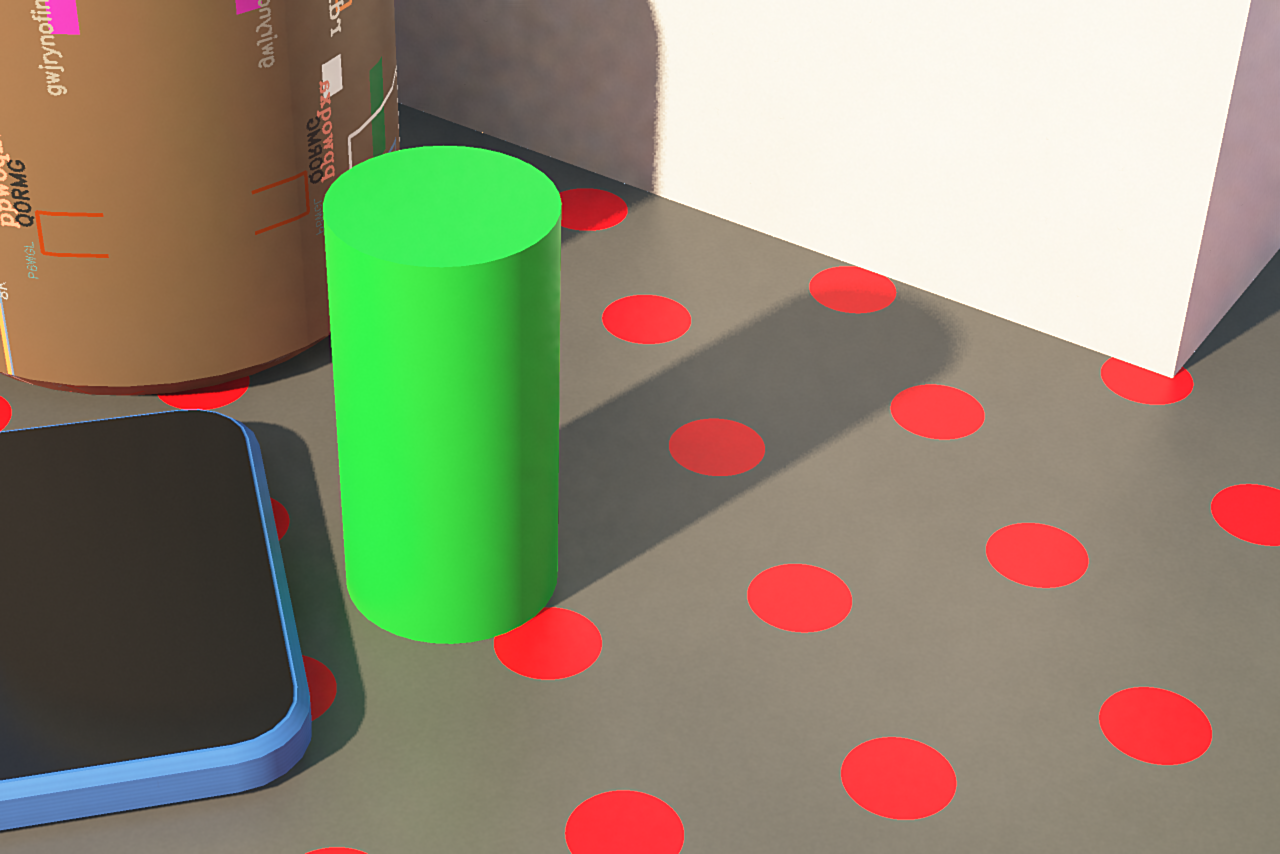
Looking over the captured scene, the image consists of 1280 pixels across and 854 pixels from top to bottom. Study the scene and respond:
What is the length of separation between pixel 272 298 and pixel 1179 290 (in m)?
0.14

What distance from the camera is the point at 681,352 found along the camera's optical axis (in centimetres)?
37.2

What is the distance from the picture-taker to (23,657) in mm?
295

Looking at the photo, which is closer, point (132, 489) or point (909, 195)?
point (132, 489)

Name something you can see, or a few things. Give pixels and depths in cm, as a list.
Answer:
- cylinder [446,388]: 28.7 cm

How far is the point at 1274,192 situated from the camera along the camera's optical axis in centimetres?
38.6

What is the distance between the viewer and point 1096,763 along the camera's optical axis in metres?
0.30

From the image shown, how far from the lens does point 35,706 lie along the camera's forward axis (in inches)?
11.34

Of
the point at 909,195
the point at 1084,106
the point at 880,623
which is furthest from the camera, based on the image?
the point at 909,195

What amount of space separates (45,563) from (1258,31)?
195 mm

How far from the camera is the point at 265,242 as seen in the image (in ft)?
1.13

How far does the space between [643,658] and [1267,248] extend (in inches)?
6.05

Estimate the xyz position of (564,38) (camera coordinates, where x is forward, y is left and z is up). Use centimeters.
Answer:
(40.8, 1.4, 7.1)

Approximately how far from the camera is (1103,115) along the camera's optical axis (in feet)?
1.16

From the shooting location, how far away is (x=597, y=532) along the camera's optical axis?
33.3 cm

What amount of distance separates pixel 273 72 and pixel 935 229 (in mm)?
118

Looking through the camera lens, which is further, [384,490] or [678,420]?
[678,420]

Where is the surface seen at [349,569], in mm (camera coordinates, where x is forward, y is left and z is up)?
(316, 41, -20)
